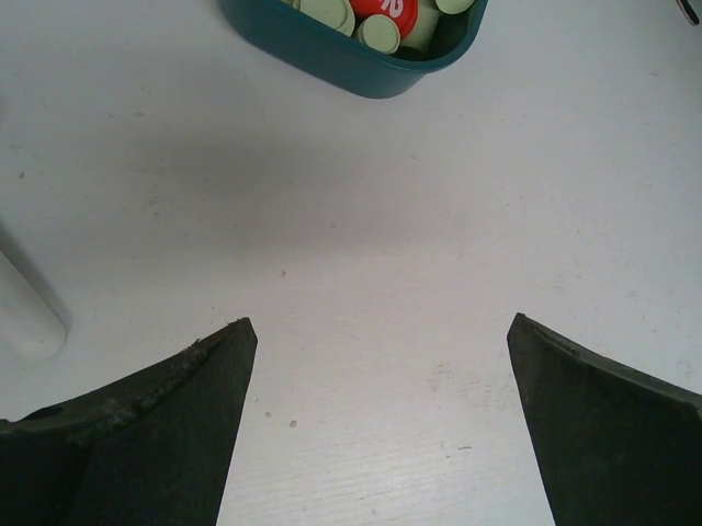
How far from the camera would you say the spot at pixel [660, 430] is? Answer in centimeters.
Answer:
The camera is 7.0 centimeters from the spot at pixel [660, 430].
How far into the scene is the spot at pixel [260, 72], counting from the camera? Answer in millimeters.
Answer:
The spot at pixel [260, 72] sits about 270 millimeters away.
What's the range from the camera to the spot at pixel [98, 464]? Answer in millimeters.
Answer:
The camera is 60 millimeters from the spot at pixel [98, 464].
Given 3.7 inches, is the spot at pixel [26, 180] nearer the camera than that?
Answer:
no
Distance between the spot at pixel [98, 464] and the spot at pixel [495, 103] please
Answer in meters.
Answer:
About 0.334 meters, straight-line.
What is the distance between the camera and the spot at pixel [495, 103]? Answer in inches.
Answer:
About 12.7 inches from the camera.
